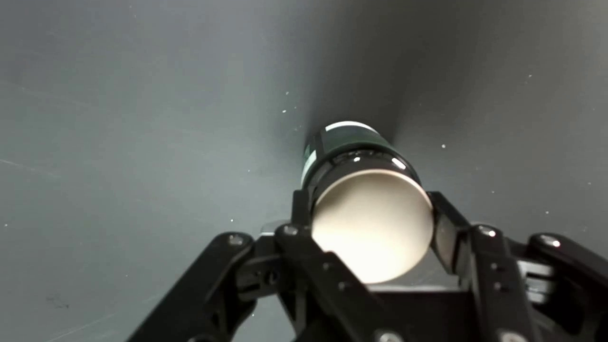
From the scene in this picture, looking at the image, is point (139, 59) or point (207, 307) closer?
point (207, 307)

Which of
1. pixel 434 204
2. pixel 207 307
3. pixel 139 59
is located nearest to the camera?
pixel 207 307

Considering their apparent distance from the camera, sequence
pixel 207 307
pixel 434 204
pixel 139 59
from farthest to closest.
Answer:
pixel 139 59 > pixel 434 204 > pixel 207 307

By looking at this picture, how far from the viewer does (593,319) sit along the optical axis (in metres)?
0.102

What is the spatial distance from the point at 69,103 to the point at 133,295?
163 mm

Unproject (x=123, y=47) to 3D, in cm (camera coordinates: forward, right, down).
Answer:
(24.4, -12.8, -8.8)

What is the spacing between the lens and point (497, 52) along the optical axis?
9.57 inches

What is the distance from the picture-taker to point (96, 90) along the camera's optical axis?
252 mm

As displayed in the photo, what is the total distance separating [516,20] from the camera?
23.7cm

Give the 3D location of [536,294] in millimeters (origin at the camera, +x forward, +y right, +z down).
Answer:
(116, 77, 41)

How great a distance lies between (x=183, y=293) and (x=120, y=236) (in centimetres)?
22.8

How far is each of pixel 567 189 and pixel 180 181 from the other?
0.985 feet

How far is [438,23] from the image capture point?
0.781 feet

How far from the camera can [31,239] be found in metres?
0.284

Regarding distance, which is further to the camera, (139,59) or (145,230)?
(145,230)

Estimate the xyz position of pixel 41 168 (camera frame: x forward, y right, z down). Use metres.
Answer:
(0.268, -0.203, -0.003)

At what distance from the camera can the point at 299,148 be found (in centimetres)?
26.3

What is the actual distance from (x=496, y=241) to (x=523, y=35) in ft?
0.623

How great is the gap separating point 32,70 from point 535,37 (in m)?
0.353

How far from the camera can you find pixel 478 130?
25.8 centimetres

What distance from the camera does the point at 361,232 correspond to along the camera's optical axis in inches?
6.17

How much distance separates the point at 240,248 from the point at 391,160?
0.295 ft

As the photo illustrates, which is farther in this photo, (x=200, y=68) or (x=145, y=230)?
(x=145, y=230)
